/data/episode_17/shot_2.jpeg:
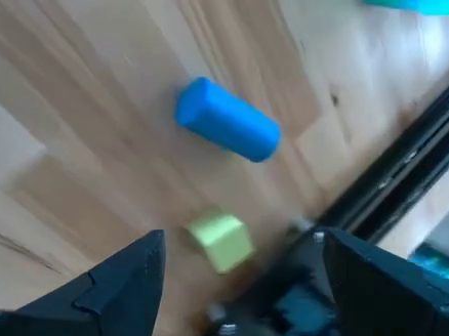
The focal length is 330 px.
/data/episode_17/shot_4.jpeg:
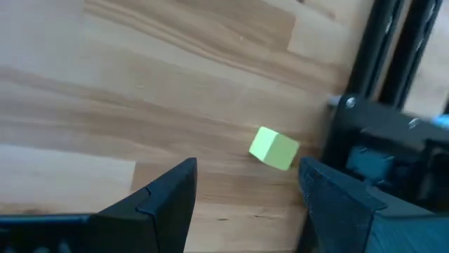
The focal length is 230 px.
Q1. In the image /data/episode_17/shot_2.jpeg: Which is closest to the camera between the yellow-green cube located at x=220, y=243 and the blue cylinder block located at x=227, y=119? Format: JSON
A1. {"result": "blue cylinder block"}

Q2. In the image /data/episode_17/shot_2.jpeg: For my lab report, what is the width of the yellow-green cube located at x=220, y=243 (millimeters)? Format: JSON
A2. {"result_mm": 33}

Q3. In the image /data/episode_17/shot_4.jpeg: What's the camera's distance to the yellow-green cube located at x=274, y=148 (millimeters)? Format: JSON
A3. {"result_mm": 207}

